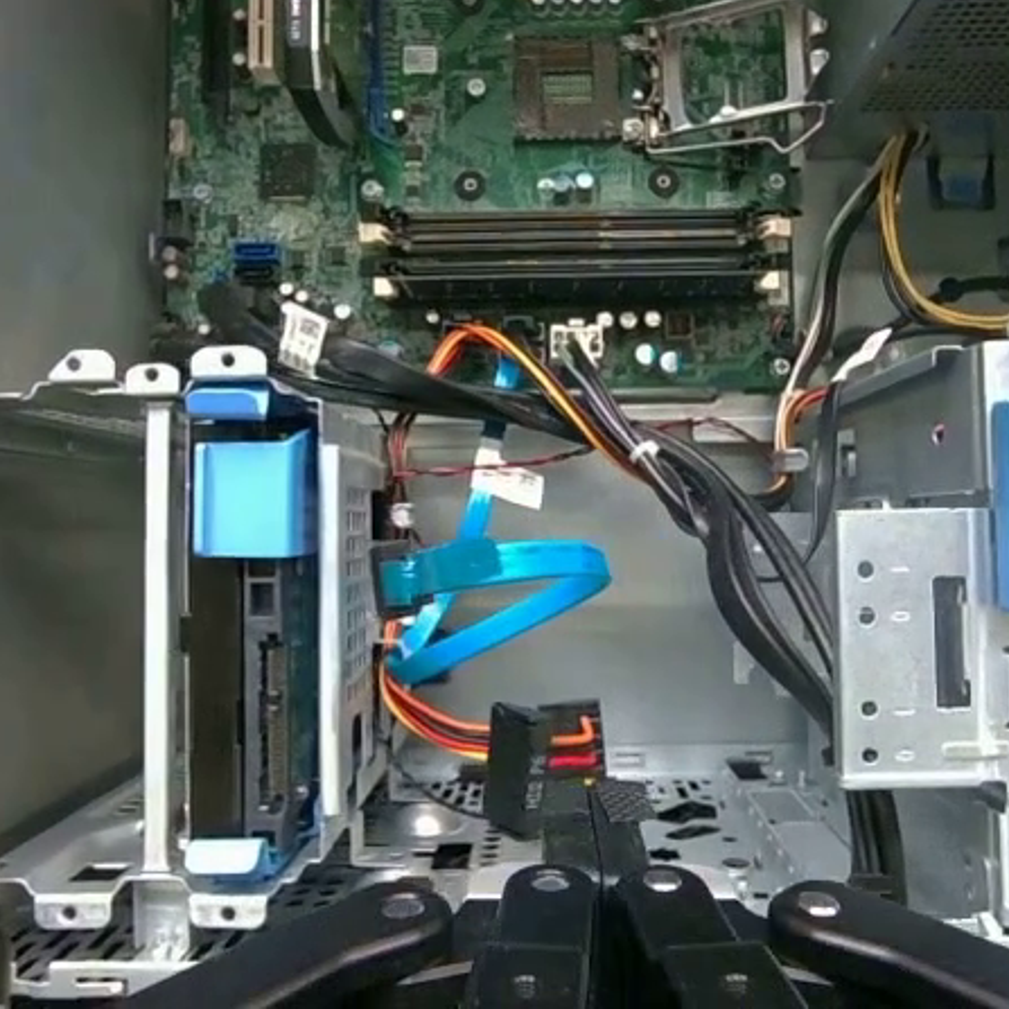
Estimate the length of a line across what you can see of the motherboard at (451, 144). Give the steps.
Actual size: about 24.2 cm
Opposite edges: (171, 127), (793, 166)
Apparent size = sqrt((793 - 171)^2 + (166 - 127)^2) = 623 px
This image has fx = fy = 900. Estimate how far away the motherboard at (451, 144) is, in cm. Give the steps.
Depth = focal length * actual size / apparent size = 900 * 24.2 / 623 = 35.0 cm
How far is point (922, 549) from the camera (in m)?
0.195
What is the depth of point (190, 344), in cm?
30.2
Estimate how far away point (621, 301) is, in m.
0.335
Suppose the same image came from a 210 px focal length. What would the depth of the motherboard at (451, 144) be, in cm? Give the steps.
Depth = focal length * actual size / apparent size = 210 * 24.2 / 623 = 8.2 cm
